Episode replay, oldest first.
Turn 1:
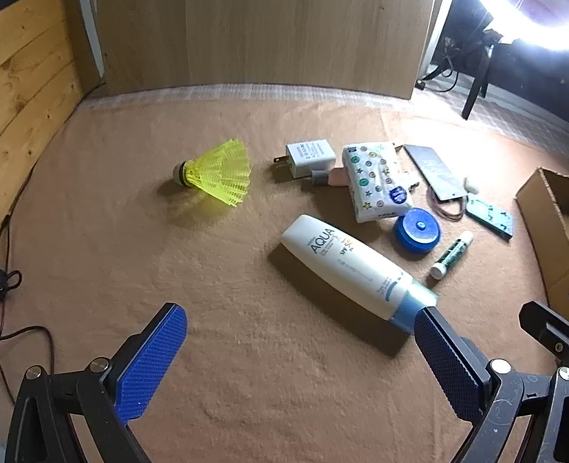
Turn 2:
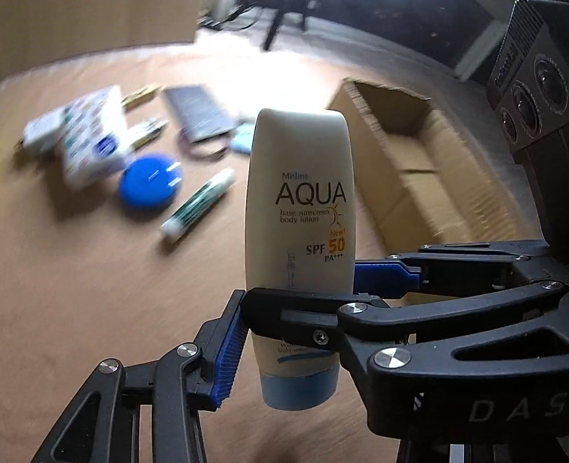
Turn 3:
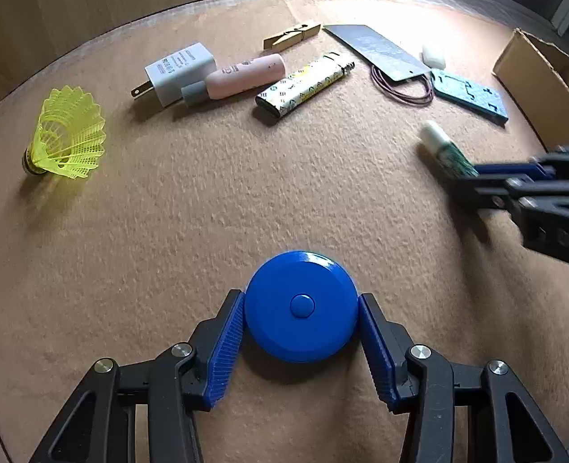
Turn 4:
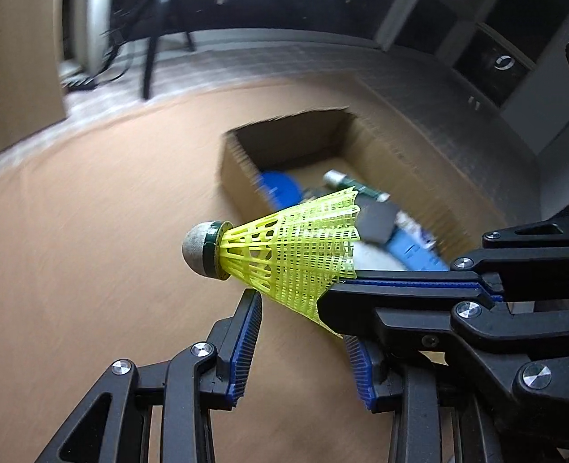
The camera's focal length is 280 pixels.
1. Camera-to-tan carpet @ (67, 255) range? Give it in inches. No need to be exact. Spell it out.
Seven inches
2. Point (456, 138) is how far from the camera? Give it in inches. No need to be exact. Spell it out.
Twenty-one inches
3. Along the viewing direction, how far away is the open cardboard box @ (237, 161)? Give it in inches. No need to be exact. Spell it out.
Eight inches
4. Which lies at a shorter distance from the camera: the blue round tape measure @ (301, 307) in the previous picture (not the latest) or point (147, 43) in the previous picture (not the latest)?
The blue round tape measure @ (301, 307) in the previous picture (not the latest)
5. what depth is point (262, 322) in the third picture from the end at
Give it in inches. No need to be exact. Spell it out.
Four inches
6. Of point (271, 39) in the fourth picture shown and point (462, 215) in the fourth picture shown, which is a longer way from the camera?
Point (271, 39) in the fourth picture shown
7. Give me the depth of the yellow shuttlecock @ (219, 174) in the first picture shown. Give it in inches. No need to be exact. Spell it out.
Ten inches
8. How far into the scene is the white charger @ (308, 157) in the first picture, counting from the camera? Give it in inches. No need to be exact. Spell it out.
Eleven inches
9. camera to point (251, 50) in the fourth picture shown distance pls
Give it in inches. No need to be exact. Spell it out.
Nineteen inches
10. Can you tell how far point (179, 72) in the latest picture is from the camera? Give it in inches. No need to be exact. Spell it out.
Fourteen inches
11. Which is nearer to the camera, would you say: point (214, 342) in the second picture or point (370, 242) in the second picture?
Point (214, 342) in the second picture
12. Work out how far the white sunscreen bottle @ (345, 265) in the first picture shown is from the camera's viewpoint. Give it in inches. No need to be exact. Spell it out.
Eight inches
